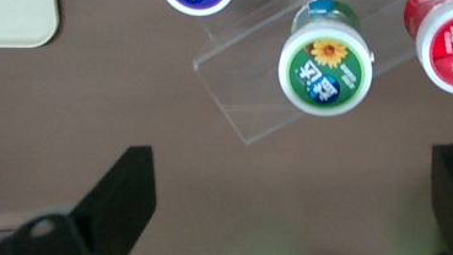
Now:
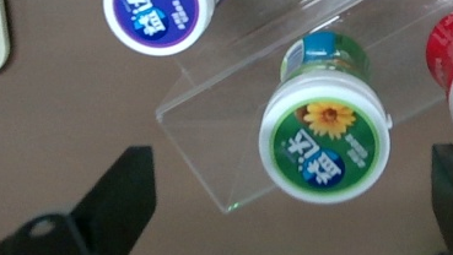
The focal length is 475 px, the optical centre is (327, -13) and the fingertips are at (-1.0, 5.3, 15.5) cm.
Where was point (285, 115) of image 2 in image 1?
[297, 50]
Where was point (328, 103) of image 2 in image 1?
[328, 41]
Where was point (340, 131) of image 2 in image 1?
[336, 62]
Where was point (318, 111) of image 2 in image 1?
[321, 47]
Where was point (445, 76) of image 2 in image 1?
[414, 28]
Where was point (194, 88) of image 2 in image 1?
[224, 43]
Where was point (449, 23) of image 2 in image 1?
out of view
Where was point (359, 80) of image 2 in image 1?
[350, 27]
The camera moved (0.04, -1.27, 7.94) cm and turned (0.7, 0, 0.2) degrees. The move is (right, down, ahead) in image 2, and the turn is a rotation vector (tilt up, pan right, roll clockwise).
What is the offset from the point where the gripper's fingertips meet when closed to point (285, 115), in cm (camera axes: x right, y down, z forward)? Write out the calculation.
Match in image 1: (297, 50)
Lens distortion: small
Without the rotation = (297, 50) rotated by (-0.7, 0, -0.2) degrees = (297, 56)
Disparity in y = 56 - 115 = -59 px
Pixels from centre = 56 - (-13) = 69 px
Depth = (focal length * move down - pixels from centre * move ahead) / disparity = (475 * (-1.27) - 69 * 7.94) / (-59) = (-603.25 - 547.86) / (-59) = -1151.11 / (-59) = 19.5 cm
Right of the camera = (x - centre x) * depth / focal length = (285 - 327) * 19.5 / 475 = -1.7 cm
Down from the camera = (y - centre y) * depth / focal length = (115 - (-13)) * 19.5 / 475 = 5.3 cm
Offset = (right, down, depth) - fingertips = (-1.7, 5.3, 19.5) - (-1.0, 5.3, 15.5) = (-0.7, 0.0, 4.0) cm
Between the fingers? no
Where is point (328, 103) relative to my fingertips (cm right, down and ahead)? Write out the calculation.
Match in image 1: (328, 41)
Lens distortion: small
Without the rotation = (328, 41) rotated by (-0.7, 0, -0.2) degrees = (328, 47)
Disparity in y = 47 - 103 = -56 px
Pixels from centre = 47 - (-13) = 60 px
Depth = (focal length * move down - pixels from centre * move ahead) / disparity = (475 * (-1.27) - 60 * 7.94) / (-56) = (-603.25 - 476.4) / (-56) = -1079.65 / (-56) = 19.3 cm
Right of the camera = (x - centre x) * depth / focal length = (328 - 327) * 19.3 / 475 = 0.0 cm
Down from the camera = (y - centre y) * depth / focal length = (103 - (-13)) * 19.3 / 475 = 4.7 cm
Offset = (right, down, depth) - fingertips = (0.0, 4.7, 19.3) - (-1.0, 5.3, 15.5) = (1.0, -0.6, 3.8) cm
Between the fingers? no
